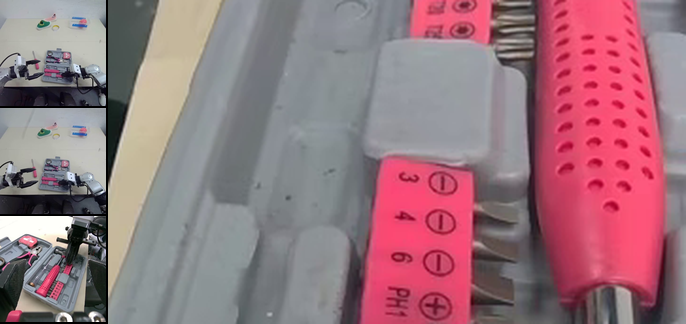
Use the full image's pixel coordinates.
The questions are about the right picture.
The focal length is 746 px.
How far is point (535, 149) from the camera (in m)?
0.131
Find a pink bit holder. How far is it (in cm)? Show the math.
Location: (407, 260)
Endpoints: (365, 265), (472, 277)
Size in the image = √((472 - 365)² + (277 - 265)²) = 108 px
Real size ≈ 1.6 cm
Distance from the camera = focal length × real size / size in the image = 746 × 1.6 / 108 = 11.1 cm
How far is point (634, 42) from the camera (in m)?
0.138
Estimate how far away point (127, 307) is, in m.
0.108
